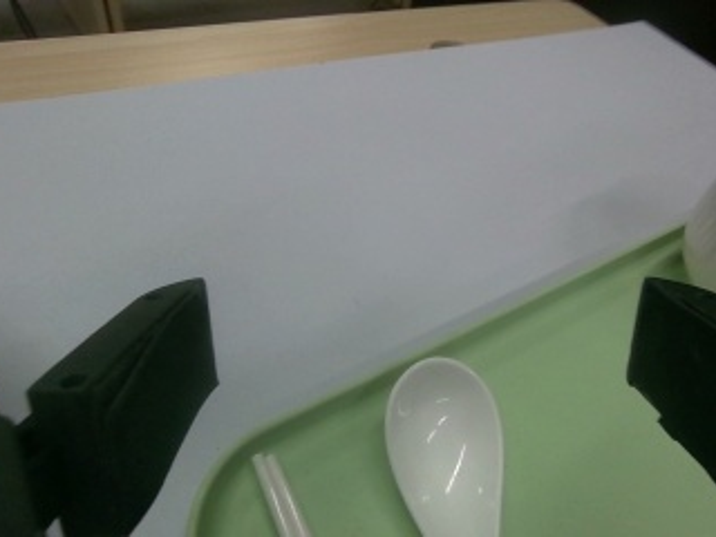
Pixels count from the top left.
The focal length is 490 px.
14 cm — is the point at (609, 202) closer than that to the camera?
no
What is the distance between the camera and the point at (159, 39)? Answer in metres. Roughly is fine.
0.36 m
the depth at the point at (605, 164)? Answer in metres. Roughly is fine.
0.32 m
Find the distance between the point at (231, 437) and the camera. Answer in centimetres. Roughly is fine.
17 cm
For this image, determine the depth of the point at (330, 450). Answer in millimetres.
170 mm
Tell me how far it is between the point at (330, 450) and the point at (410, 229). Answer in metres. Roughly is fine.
0.12 m
